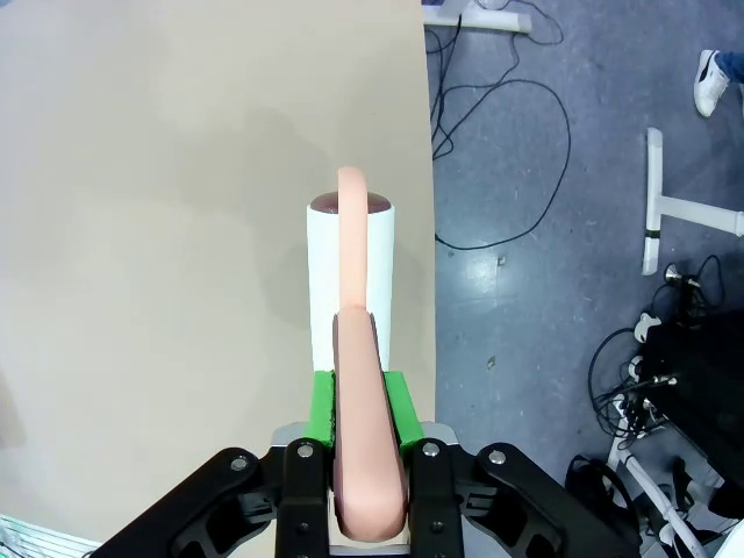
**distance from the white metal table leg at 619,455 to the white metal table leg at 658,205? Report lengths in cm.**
around 93.9 centimeters

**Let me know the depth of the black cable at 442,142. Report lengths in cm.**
around 104.3 centimeters

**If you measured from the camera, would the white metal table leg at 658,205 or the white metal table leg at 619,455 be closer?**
the white metal table leg at 658,205

